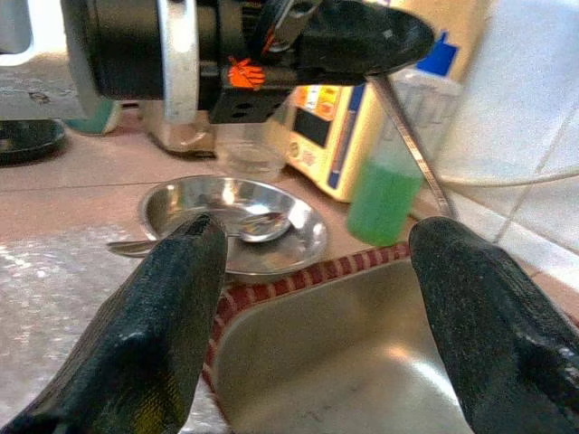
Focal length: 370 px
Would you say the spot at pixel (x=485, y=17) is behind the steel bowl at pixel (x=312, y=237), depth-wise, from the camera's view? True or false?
True.
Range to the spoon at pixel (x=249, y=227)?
Maybe 34 centimeters.
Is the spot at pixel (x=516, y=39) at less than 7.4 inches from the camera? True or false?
False.
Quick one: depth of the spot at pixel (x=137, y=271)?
The depth is 7 centimeters.
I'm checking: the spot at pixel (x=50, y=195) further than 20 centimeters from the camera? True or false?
True.
